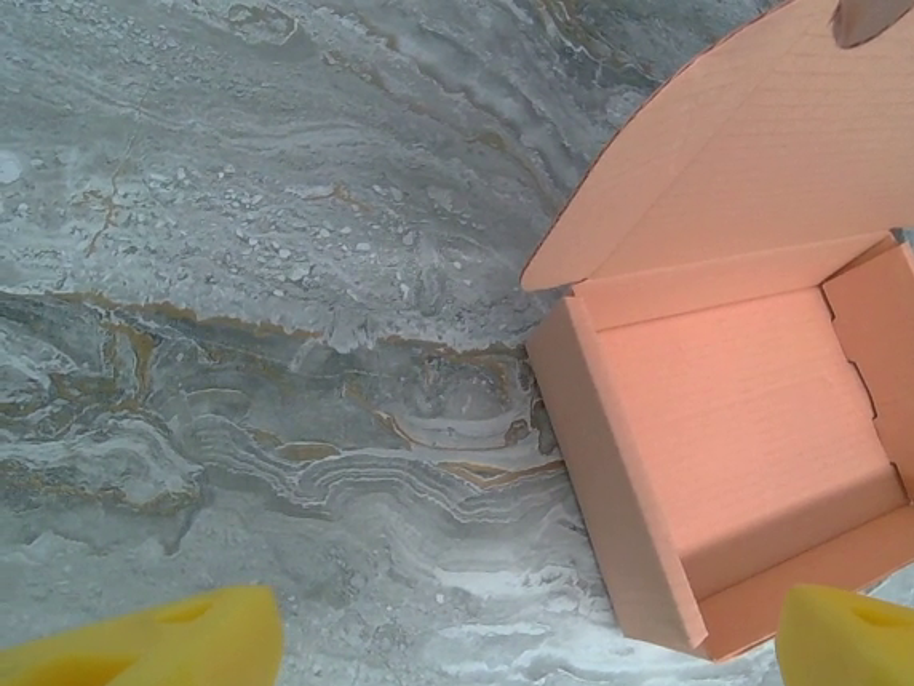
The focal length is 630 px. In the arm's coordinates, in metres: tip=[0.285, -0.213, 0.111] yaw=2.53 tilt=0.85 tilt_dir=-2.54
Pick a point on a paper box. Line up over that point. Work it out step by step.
Paper box: at (772, 424)
Going straight down, the gripper lands at: (401, 612)
Error right in the picture ≈ 0.140 m
Error up in the picture ≈ 0.069 m
Picture right, in the arm's axes = (cos(yaw), sin(yaw)) = (cos(2.53), sin(2.53)) = (-0.819, 0.574)
Picture up, in the arm's axes = (-sin(yaw), cos(yaw)) = (-0.574, -0.819)
Move = error right × picture right + error up × picture up = 0.140 × (-0.819, 0.574) + 0.069 × (-0.574, -0.819) = (-0.154, 0.024) m
Goal = tip + move = (0.285, -0.213) + (-0.154, 0.024) = (0.131, -0.189) m
Length of the move = √((-0.154)² + 0.024²) = 0.156 m
Lined up to begin with (within 0.02 m)? 0.156 ≥ 0.02, so no
